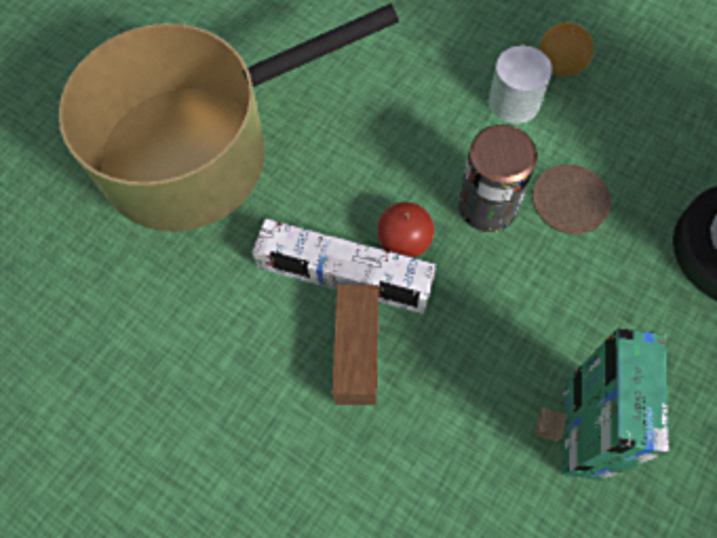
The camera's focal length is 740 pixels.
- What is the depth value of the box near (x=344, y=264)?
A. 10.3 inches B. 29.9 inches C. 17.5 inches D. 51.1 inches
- B
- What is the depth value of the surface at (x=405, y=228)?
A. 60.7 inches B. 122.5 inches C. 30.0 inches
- C
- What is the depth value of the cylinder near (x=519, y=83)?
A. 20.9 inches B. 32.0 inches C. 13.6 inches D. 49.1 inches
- B
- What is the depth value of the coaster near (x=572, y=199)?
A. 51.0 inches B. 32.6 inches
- B
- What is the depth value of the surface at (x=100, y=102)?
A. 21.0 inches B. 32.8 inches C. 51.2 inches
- B
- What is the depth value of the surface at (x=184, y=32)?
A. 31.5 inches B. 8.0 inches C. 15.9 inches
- A
